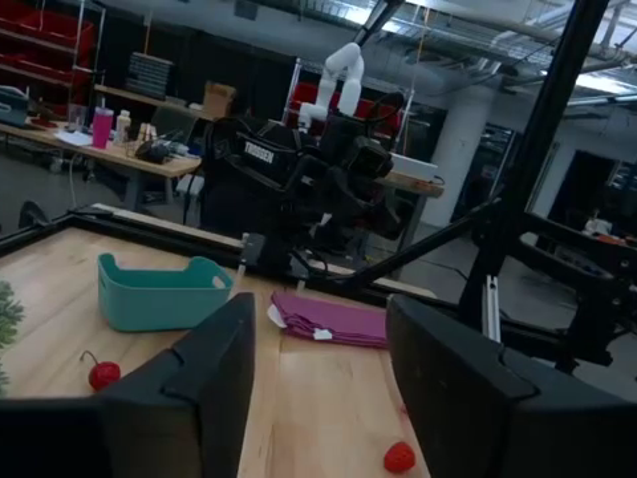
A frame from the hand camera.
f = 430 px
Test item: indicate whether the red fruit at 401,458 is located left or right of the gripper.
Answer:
Right, that's it.
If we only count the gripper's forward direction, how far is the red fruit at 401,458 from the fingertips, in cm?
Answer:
That'd be 19.2 cm.
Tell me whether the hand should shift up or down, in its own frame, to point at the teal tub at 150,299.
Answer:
In the tool frame, the vertical direction toward the teal tub at 150,299 is down.
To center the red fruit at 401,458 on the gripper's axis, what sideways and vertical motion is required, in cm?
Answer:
Move 9.5 cm to the right and 25.1 cm down.
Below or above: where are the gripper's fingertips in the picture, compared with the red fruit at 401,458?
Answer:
In the picture, the gripper's fingertips are above the red fruit at 401,458.
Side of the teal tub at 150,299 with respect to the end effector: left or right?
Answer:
Left.
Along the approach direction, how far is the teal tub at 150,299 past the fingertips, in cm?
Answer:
It's 31.0 cm.
